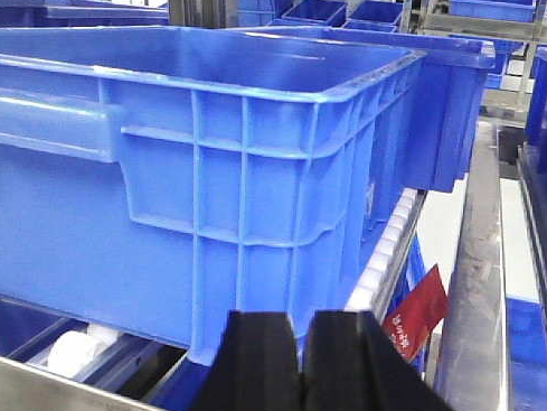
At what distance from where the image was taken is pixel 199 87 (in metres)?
0.26

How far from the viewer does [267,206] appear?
0.934 feet

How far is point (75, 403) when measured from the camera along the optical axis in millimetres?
276

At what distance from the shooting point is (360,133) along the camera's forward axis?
1.197 feet

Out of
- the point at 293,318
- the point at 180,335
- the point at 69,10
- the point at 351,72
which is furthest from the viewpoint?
the point at 69,10

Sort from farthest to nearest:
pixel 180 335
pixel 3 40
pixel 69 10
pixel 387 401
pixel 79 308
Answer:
pixel 69 10
pixel 3 40
pixel 79 308
pixel 180 335
pixel 387 401

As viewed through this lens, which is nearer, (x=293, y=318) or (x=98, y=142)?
(x=98, y=142)

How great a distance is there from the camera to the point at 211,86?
0.26m

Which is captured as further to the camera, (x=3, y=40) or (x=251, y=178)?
(x=3, y=40)

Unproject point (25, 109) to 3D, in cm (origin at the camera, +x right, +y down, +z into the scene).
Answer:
(-12.9, -5.0, 29.3)

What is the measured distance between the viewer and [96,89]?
287 millimetres

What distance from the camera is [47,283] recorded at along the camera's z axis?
0.36m

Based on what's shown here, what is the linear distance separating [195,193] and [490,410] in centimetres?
19.5

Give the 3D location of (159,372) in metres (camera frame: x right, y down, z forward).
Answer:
(-0.083, 0.122, 0.408)

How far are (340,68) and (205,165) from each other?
15.50 inches

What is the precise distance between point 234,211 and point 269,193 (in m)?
0.02

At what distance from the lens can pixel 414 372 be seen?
0.09 meters

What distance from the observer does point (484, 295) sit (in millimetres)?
394

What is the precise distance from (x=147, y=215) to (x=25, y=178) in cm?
8.2

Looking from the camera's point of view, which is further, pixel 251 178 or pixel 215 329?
pixel 215 329

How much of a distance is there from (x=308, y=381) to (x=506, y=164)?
41.79 inches

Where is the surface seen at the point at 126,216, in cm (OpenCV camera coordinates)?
(-8.2, 0.6, 31.5)

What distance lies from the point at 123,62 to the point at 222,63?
0.431 feet
